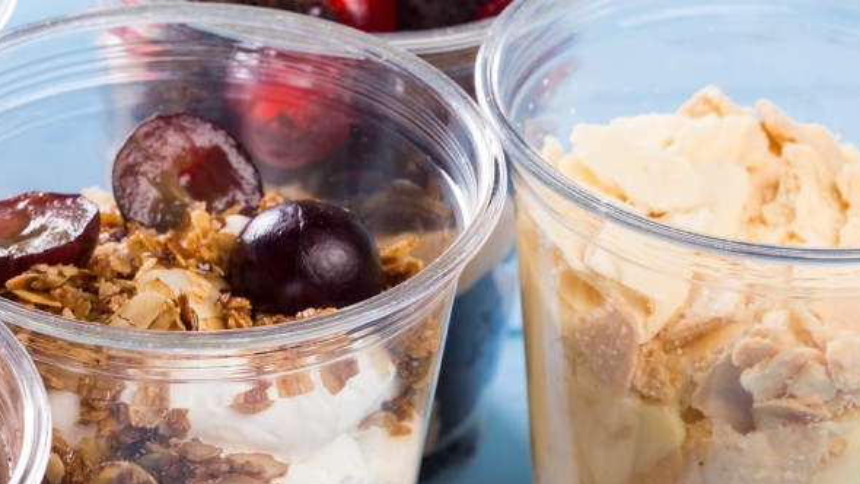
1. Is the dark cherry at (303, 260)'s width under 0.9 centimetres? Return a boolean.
false
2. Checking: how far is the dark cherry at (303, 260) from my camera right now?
17.1 inches
